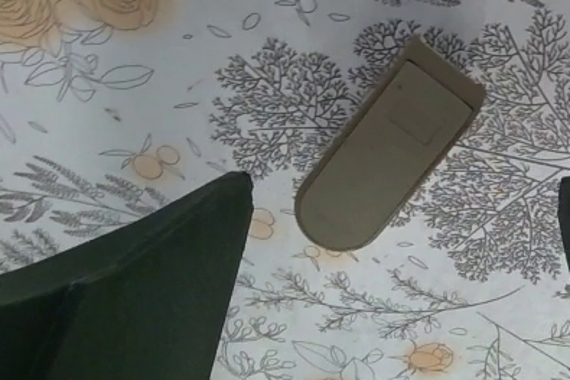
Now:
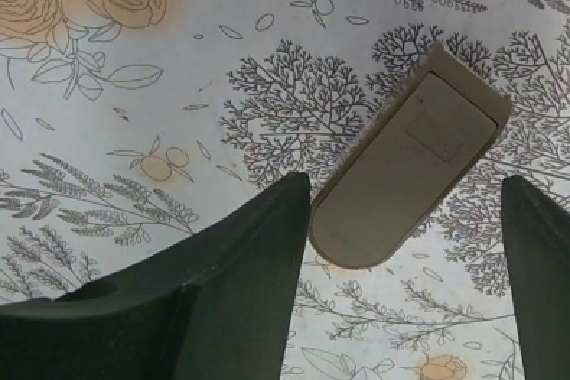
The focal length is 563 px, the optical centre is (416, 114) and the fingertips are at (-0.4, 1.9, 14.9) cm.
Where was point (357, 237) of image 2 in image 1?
[342, 220]
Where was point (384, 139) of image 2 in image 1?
[366, 127]
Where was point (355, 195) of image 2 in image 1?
[339, 181]
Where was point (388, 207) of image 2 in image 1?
[370, 191]
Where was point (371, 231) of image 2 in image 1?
[355, 214]
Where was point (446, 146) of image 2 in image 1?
[425, 130]
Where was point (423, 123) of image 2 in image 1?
[403, 109]
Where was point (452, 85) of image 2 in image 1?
[428, 73]
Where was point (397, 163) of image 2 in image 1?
[377, 148]
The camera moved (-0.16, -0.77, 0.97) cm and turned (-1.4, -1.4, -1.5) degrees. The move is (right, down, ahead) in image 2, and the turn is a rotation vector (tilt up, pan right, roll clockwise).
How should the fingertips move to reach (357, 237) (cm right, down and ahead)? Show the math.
Same point in image 1: (342, 220)
Lens distortion: small
Without the rotation = (342, 220) rotated by (1.4, 1.4, 1.5) degrees = (354, 204)
Parallax in y = 204 - 237 = -33 px
Pixels from centre = 204 - 114 = 90 px
Depth = (focal length * move down - pixels from centre * move ahead) / parallax = (563 * (-0.77) - 90 * 0.97) / (-33) = (-433.51 - 87.3) / (-33) = -520.81 / (-33) = 15.8 cm
Right of the camera = (x - centre x) * depth / focal length = (357 - 416) * 15.8 / 563 = -1.7 cm
Down from the camera = (y - centre y) * depth / focal length = (237 - 114) * 15.8 / 563 = 3.5 cm
Offset = (right, down, depth) - fingertips = (-1.7, 3.5, 15.8) - (-0.4, 1.9, 14.9) = (-1.3, 1.6, 0.9) cm
Between the fingers? maybe
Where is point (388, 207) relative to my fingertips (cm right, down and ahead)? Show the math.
Same point in image 1: (370, 191)
Lens distortion: small
Without the rotation = (370, 191) rotated by (1.4, 1.4, 1.5) degrees = (382, 176)
Parallax in y = 176 - 207 = -31 px
Pixels from centre = 176 - 114 = 62 px
Depth = (focal length * move down - pixels from centre * move ahead) / parallax = (563 * (-0.77) - 62 * 0.97) / (-31) = (-433.51 - 60.14) / (-31) = -493.65 / (-31) = 15.9 cm
Right of the camera = (x - centre x) * depth / focal length = (388 - 416) * 15.9 / 563 = -0.8 cm
Down from the camera = (y - centre y) * depth / focal length = (207 - 114) * 15.9 / 563 = 2.6 cm
Offset = (right, down, depth) - fingertips = (-0.8, 2.6, 15.9) - (-0.4, 1.9, 14.9) = (-0.4, 0.7, 1.0) cm
Between the fingers? maybe
